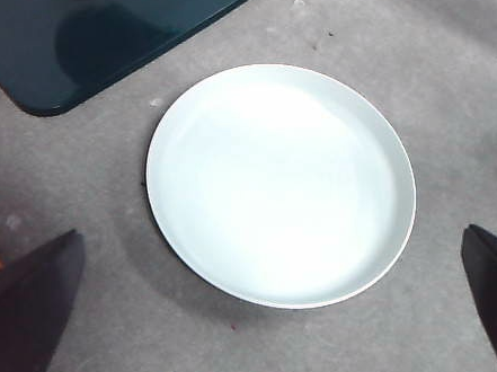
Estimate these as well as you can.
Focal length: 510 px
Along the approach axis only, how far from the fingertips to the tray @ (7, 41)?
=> about 0.281 metres
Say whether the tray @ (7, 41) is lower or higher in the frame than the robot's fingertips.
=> higher
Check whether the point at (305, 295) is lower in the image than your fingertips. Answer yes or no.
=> yes
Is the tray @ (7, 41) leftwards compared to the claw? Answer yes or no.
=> yes
